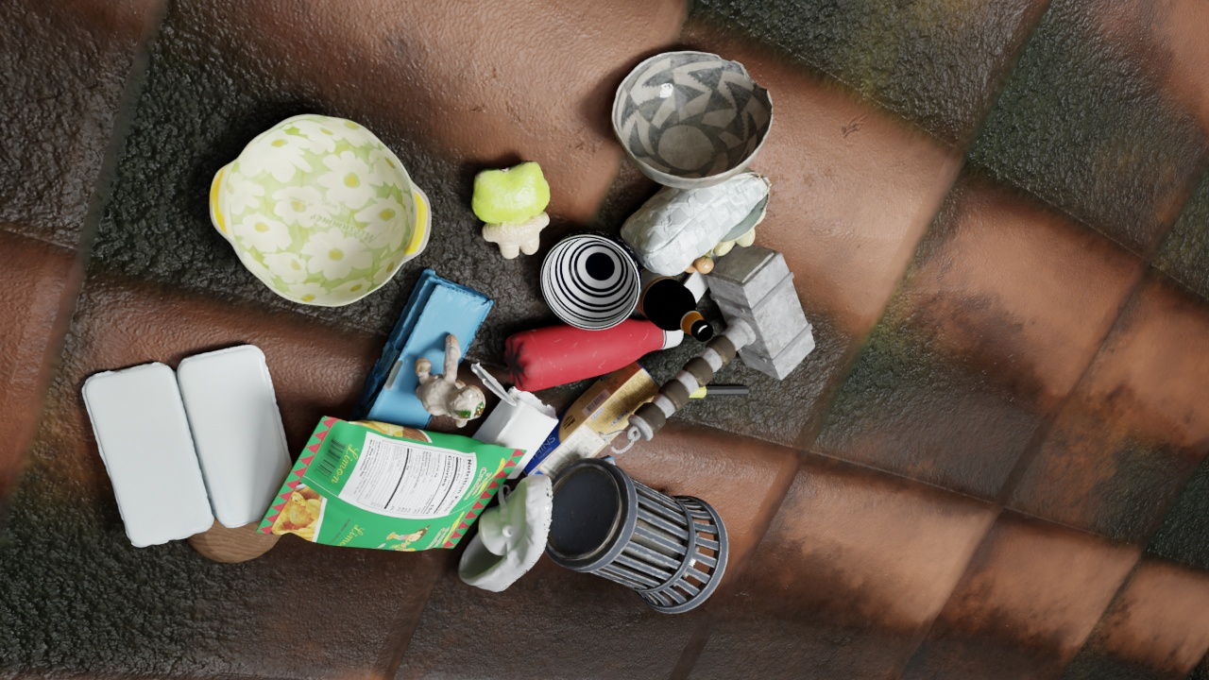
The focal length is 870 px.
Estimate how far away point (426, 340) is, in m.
0.998
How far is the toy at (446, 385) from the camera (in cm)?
97.9
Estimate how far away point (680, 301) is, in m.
1.011
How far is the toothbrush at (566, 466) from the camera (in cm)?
118.6
